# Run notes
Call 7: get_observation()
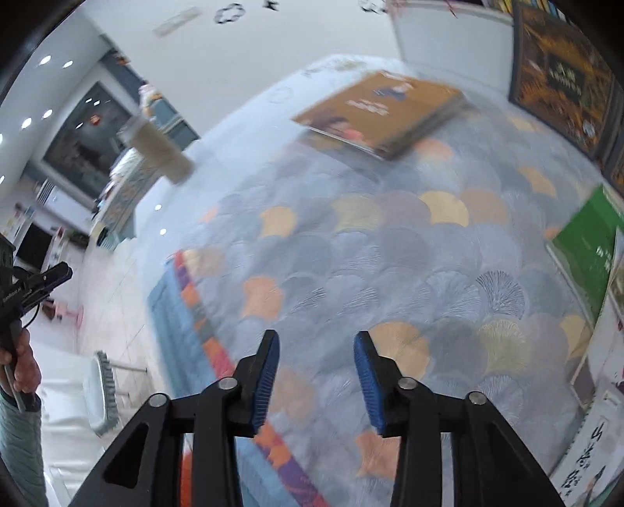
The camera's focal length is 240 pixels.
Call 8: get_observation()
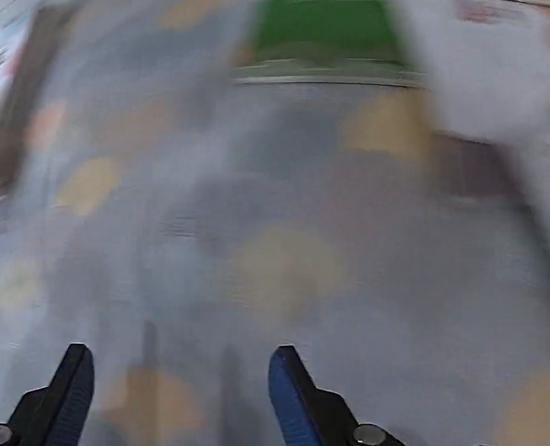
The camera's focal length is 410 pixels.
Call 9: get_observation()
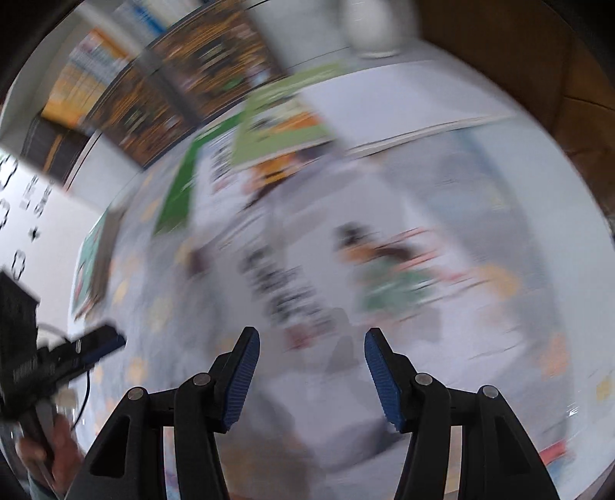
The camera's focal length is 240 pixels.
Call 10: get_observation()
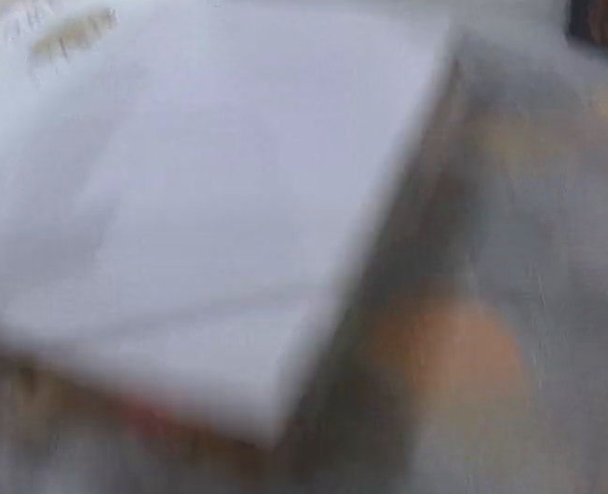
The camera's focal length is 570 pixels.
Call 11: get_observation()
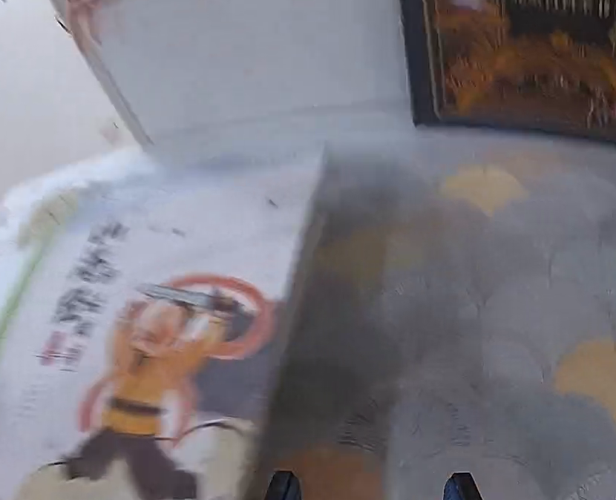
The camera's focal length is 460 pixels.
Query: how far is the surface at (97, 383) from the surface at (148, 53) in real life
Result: About 31.6 cm.
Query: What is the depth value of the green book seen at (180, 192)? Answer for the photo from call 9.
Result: Roughly 29.2 cm from the viewpoint.
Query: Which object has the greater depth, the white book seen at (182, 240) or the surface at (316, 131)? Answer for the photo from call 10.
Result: The surface at (316, 131), by depth.
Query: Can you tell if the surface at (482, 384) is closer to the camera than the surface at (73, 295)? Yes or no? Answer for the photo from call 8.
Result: Yes
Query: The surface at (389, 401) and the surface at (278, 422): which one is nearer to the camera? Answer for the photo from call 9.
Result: The surface at (389, 401), it seems.
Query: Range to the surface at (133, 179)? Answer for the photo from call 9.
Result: Roughly 47.1 cm from the viewpoint.
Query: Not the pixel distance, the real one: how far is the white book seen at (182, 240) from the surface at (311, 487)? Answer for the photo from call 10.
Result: Around 8.3 cm.
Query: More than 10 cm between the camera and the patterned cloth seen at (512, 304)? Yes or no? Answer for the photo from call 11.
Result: Yes
